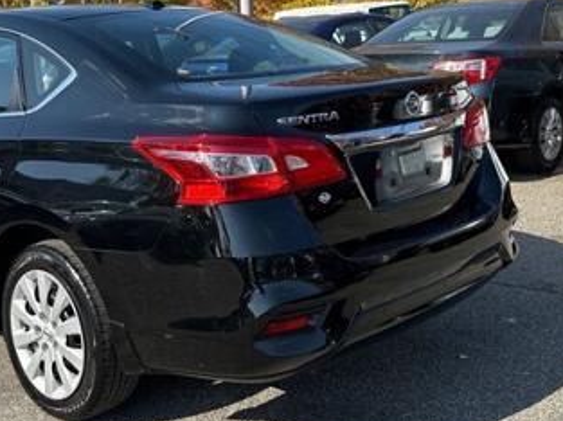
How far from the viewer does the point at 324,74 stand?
340 centimetres

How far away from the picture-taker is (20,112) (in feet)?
11.0

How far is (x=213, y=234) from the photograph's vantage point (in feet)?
9.05

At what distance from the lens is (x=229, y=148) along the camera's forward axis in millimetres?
2767

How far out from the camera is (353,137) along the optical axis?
3.00m

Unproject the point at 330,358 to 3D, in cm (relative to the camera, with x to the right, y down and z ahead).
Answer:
(15, 49, 291)

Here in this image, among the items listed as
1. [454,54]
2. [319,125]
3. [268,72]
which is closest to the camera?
[319,125]

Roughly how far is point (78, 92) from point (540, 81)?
5408 millimetres

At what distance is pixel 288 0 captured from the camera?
113 feet

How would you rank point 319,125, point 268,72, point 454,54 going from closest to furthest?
point 319,125
point 268,72
point 454,54

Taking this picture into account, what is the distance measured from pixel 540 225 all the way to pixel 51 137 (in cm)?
388

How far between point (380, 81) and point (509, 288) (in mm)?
1903

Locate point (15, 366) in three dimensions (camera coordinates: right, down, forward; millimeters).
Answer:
(-1090, 639, 3475)

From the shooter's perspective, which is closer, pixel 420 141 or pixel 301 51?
pixel 420 141

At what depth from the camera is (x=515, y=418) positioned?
3.33 meters

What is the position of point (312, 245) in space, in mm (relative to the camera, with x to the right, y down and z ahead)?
(96, 112, 2844)

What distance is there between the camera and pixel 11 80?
11.3ft

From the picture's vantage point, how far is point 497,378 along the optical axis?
3.66 meters

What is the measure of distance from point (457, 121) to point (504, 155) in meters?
4.67

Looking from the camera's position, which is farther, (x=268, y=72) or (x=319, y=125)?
(x=268, y=72)

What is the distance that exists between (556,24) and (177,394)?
19.3 ft

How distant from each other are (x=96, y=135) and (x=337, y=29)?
31.0 feet
